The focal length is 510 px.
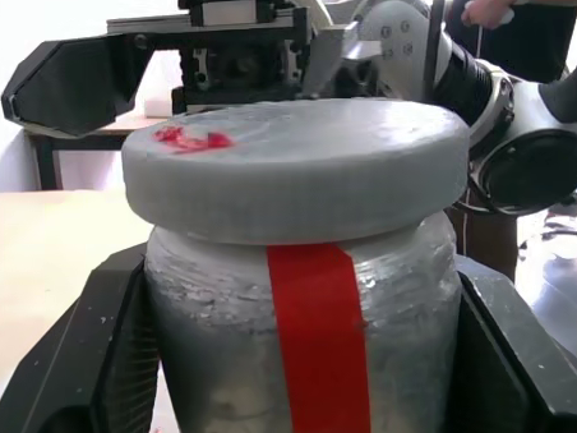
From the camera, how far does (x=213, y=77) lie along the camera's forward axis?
0.180 metres

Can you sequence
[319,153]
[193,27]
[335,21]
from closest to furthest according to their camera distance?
[319,153] → [193,27] → [335,21]

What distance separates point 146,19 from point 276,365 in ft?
0.498

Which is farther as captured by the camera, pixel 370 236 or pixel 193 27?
pixel 193 27

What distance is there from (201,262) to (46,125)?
8.9 cm

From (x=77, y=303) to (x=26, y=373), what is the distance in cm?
1.3

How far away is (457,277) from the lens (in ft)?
0.245

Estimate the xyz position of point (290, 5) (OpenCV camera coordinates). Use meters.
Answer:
(0.000, -0.070, 0.168)

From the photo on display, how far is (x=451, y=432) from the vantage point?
0.258 ft

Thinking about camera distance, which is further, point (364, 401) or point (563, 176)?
point (563, 176)

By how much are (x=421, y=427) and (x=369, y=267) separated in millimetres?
26

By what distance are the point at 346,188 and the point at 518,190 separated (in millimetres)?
308

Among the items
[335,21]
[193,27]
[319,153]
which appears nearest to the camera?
[319,153]

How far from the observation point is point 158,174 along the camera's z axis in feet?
0.212

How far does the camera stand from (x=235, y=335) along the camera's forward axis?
64mm

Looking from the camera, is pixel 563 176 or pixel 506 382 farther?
pixel 563 176

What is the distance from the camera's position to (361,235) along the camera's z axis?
6.2 centimetres

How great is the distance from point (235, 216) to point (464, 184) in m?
0.033

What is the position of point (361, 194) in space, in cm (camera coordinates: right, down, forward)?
(0.9, -0.3, 6.1)

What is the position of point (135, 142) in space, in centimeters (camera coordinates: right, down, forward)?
(-2.2, -1.1, 7.2)

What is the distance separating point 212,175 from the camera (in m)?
0.061

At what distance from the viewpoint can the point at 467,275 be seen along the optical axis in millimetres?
80

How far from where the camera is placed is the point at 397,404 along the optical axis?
0.224 ft
